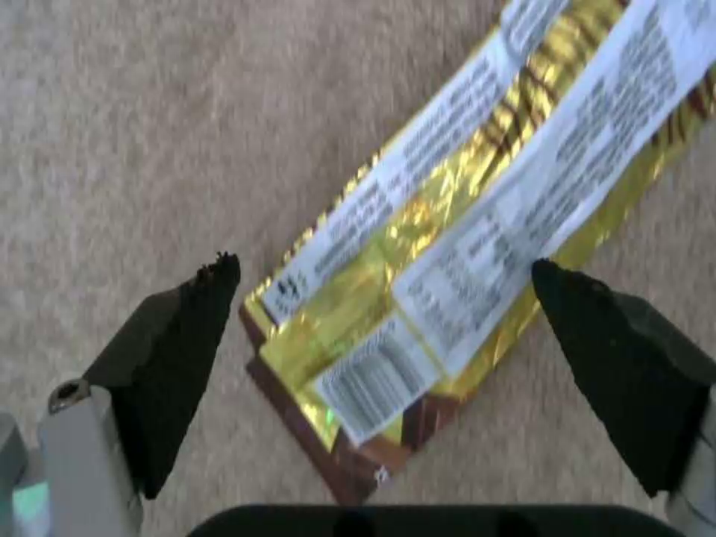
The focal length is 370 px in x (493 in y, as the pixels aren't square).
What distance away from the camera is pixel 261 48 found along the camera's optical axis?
0.155 meters

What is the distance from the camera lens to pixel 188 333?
8.9cm

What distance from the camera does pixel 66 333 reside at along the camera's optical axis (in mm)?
173

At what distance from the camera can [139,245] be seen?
0.166 metres

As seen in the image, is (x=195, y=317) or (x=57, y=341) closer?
(x=195, y=317)

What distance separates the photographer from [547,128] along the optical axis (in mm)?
127

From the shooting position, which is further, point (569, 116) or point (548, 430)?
point (548, 430)

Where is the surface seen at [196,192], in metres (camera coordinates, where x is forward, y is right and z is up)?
(0.162, -0.072, 0.025)

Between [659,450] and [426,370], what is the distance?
75 millimetres

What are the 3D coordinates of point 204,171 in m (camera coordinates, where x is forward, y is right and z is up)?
(0.161, -0.068, 0.032)

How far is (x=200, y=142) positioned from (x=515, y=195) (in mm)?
131

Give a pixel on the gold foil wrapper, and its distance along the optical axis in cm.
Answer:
(447, 245), 13.4 cm

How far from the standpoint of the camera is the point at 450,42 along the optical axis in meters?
0.145

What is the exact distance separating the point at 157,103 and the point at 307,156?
7.1 centimetres

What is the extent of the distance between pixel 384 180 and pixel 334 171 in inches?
1.13

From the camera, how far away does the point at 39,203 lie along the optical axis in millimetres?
171

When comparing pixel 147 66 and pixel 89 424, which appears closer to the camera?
pixel 89 424

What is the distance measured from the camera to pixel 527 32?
0.415 feet
